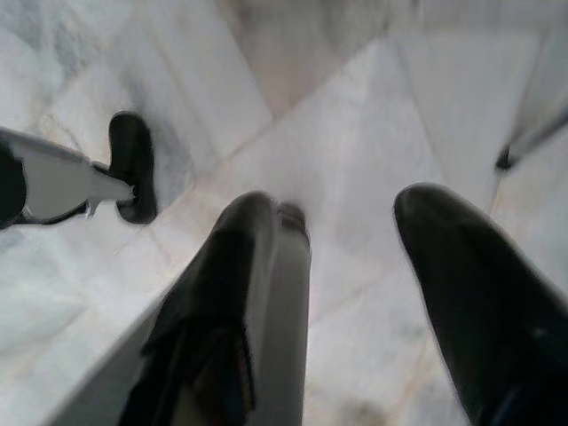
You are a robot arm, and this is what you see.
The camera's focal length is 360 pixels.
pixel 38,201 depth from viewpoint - 36.2 centimeters
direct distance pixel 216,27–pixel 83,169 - 33.0 centimeters
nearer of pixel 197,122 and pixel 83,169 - pixel 83,169
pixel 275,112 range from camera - 61.1 centimeters
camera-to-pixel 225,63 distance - 61.0 centimeters
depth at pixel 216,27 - 60.5 centimeters
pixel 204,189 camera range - 63.5 centimeters
